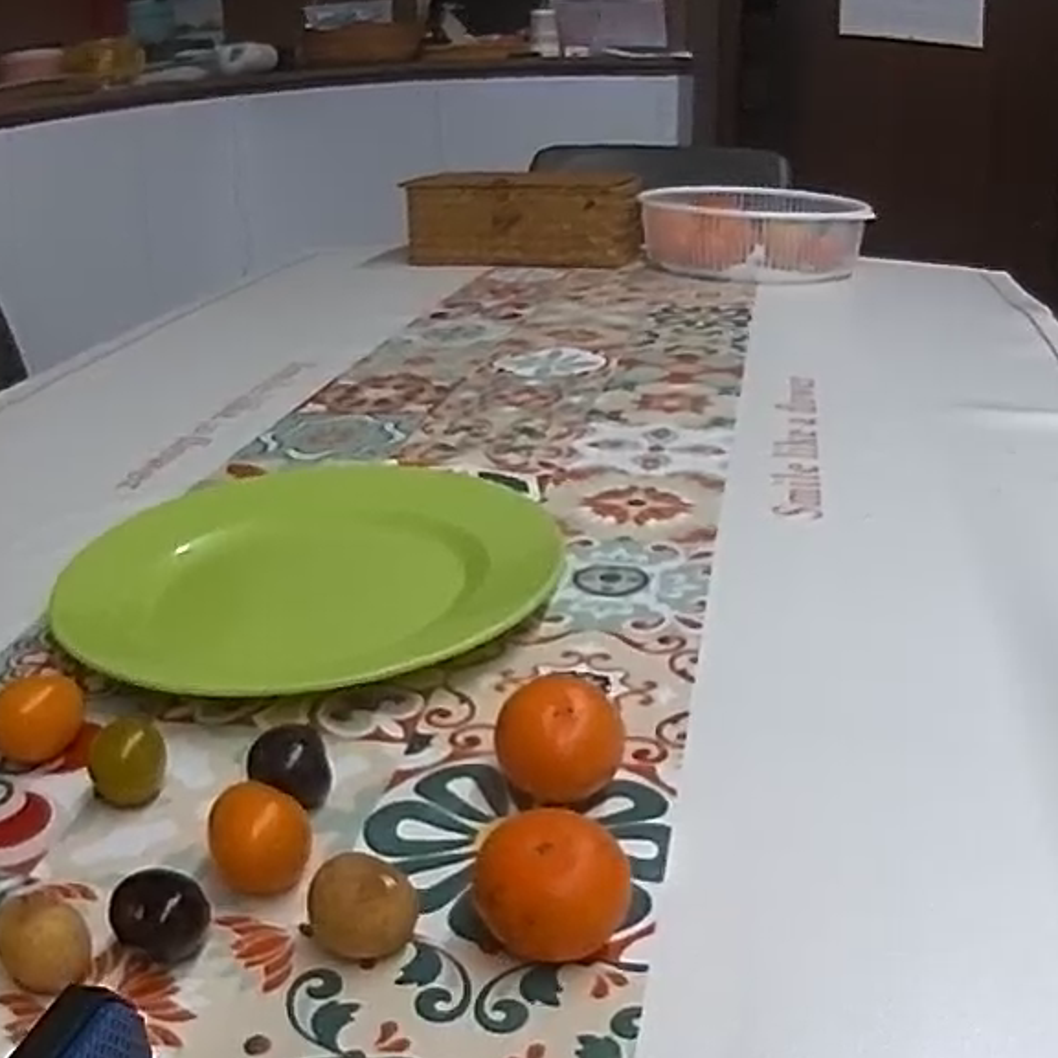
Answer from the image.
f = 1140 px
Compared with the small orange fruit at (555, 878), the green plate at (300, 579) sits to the left in the photo.
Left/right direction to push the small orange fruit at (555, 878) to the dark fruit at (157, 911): left.
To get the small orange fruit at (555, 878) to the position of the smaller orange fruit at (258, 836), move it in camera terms 8.3 centimeters left, 0.6 centimeters up and 2.1 centimeters forward.
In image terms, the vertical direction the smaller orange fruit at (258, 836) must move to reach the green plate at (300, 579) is up.
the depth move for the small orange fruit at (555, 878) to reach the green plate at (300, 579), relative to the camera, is farther
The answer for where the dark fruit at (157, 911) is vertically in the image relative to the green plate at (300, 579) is down.
